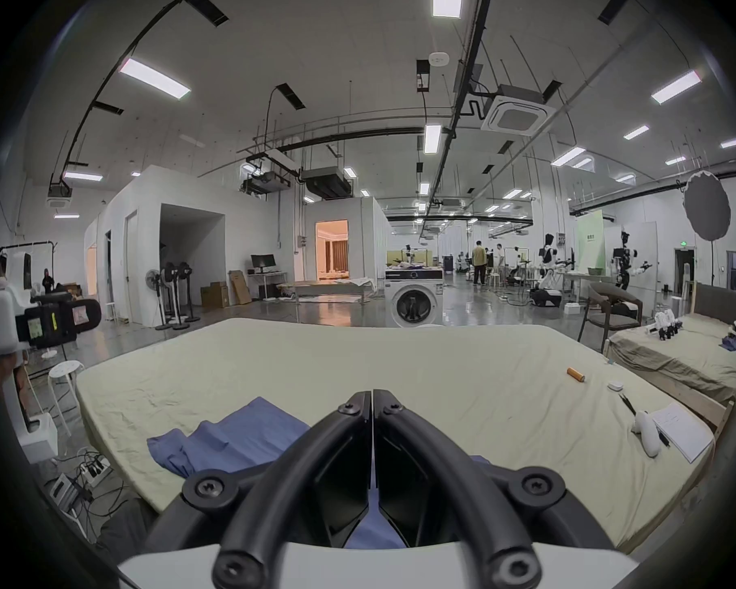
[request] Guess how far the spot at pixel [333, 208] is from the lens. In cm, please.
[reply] roughly 724.5 centimetres
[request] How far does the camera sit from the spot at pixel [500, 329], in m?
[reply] roughly 1.066 metres
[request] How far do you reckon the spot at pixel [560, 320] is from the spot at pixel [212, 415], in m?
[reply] roughly 4.305 metres
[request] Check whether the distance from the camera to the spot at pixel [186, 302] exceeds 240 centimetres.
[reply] yes
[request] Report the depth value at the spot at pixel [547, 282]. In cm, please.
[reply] roughly 395.6 centimetres
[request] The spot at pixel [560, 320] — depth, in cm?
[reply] roughly 290.3 centimetres
